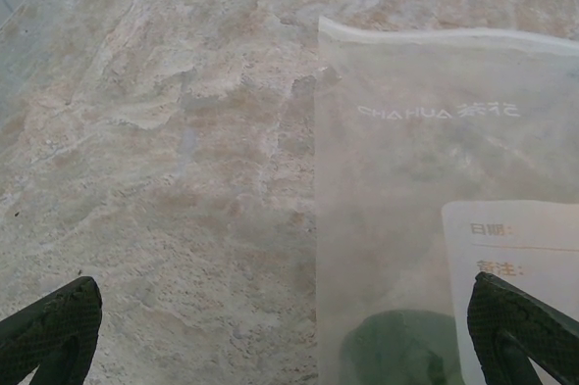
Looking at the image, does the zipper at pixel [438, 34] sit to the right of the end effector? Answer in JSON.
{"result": true}

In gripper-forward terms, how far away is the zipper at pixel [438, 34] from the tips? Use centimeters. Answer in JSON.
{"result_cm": 21.4}

